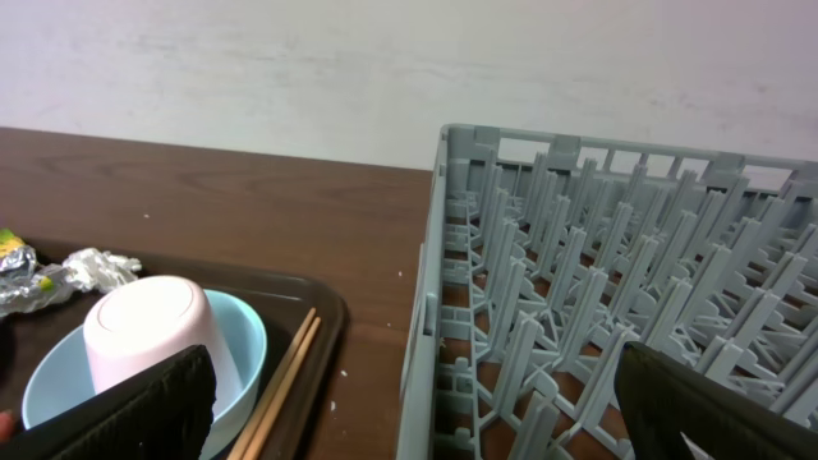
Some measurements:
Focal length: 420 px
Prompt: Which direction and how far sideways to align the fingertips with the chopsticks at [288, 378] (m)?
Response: 0.081 meters to the left.

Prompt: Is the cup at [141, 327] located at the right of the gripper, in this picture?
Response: No.

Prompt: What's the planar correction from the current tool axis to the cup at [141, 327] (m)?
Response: 0.132 meters to the left; 0.059 meters down.

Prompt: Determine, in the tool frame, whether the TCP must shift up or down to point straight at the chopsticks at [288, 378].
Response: Down.

